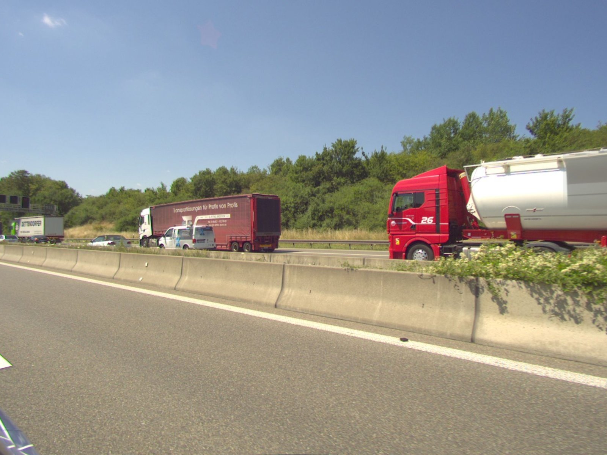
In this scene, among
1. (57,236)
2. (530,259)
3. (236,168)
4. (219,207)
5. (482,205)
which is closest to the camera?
(530,259)

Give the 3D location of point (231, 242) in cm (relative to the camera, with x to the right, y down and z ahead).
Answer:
(-520, 103, 2724)

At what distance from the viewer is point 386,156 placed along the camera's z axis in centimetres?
5139

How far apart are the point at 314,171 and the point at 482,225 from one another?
122ft

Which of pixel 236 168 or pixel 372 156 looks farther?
pixel 236 168

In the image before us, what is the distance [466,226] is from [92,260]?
42.8ft

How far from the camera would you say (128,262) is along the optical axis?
36.8 feet

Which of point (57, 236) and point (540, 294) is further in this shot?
point (57, 236)

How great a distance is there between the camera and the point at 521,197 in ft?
39.9

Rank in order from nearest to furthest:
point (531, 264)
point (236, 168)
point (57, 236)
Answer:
point (531, 264) < point (57, 236) < point (236, 168)

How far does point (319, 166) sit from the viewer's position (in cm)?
5088

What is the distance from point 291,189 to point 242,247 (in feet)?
76.0

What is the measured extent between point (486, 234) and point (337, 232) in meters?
25.7

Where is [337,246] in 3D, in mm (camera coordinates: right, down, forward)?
(3090, 1700, 34585)

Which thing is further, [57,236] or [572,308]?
[57,236]

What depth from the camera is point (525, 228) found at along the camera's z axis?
12547mm

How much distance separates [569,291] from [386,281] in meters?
2.30

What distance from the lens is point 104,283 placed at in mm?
11099

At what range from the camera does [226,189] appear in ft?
218

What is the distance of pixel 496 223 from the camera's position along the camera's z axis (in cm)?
1373

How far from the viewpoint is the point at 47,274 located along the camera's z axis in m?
13.5

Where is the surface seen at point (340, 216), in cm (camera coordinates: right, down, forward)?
(397, -118, 4137)

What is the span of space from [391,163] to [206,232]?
31072 millimetres
